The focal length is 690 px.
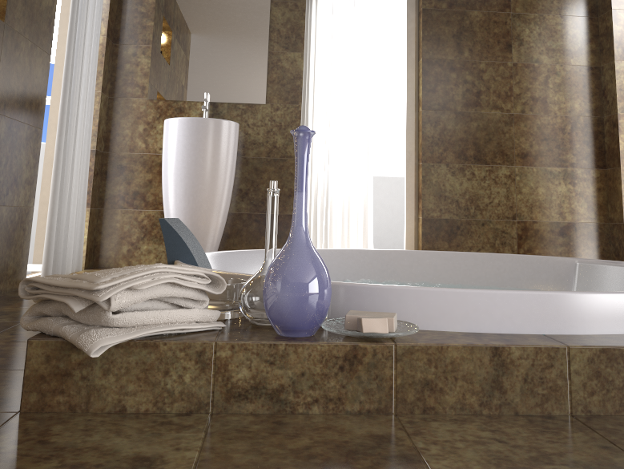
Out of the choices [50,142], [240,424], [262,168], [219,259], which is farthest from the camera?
[262,168]

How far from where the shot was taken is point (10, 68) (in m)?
2.79

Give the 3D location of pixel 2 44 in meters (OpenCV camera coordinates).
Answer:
(-1.23, -0.74, 2.69)

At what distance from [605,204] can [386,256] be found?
2203 mm

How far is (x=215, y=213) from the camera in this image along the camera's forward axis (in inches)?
164

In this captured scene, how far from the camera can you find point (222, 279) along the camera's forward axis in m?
1.48

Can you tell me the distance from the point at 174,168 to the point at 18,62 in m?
1.35

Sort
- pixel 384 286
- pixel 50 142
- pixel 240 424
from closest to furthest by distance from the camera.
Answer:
pixel 240 424, pixel 384 286, pixel 50 142

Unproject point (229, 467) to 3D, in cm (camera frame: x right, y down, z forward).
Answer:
(-12, 32, 109)

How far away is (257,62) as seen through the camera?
14.8 feet

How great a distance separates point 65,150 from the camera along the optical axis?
136 inches

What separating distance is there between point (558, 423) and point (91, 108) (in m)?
3.24

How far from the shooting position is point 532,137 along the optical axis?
4.63m

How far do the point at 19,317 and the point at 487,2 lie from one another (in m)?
3.59

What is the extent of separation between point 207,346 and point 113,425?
20 centimetres

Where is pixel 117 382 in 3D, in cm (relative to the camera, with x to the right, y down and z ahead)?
(-35, 26, 134)

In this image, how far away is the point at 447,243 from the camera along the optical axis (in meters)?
4.62

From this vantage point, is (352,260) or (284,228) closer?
(352,260)

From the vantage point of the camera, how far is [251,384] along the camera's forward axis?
1.36m

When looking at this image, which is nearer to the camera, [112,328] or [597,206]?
[112,328]

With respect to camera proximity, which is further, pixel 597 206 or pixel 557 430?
pixel 597 206

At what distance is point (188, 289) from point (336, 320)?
0.31 m

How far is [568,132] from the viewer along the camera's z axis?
183 inches
